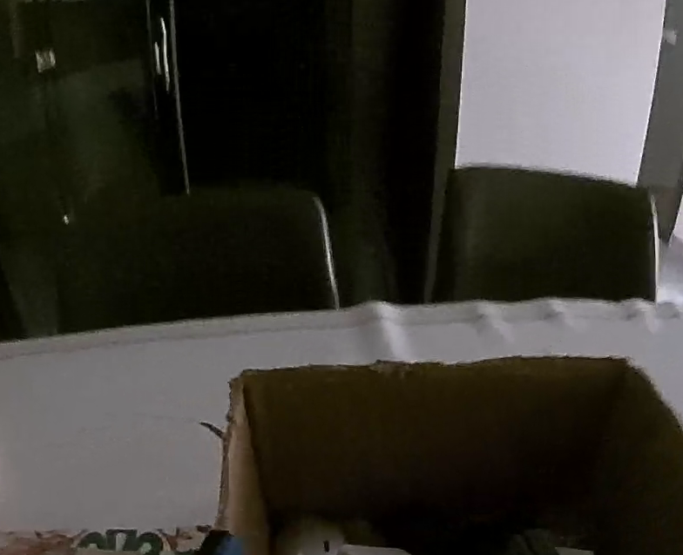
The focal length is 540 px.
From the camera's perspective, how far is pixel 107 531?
35.1cm

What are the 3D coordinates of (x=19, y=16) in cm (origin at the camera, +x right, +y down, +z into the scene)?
(-88.0, -78.4, 117.3)

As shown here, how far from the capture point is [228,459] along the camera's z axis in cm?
22.1

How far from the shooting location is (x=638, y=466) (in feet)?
0.88

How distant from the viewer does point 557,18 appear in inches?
48.27

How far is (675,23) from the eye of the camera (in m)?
2.49

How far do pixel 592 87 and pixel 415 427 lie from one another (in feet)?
4.50

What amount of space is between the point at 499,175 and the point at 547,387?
1.864 feet

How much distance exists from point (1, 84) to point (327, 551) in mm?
1559

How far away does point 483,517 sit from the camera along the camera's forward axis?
0.34 m

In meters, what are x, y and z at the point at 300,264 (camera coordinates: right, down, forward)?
(-0.051, -0.017, 0.660)

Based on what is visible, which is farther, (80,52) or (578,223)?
(80,52)

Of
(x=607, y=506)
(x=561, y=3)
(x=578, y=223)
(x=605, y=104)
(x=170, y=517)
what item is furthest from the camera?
(x=605, y=104)

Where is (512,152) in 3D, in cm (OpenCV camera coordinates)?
(45.6, -36.1, 140.0)

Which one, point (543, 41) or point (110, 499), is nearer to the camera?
point (110, 499)

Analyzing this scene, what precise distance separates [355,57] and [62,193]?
92.3cm

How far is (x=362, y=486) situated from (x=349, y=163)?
4.472 feet

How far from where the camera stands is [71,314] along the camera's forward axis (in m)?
0.64

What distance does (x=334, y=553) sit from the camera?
0.29 metres

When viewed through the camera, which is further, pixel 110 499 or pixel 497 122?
pixel 497 122

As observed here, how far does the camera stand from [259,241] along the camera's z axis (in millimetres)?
657

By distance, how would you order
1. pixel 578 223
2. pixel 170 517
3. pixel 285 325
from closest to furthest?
pixel 170 517
pixel 285 325
pixel 578 223

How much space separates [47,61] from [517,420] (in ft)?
4.93
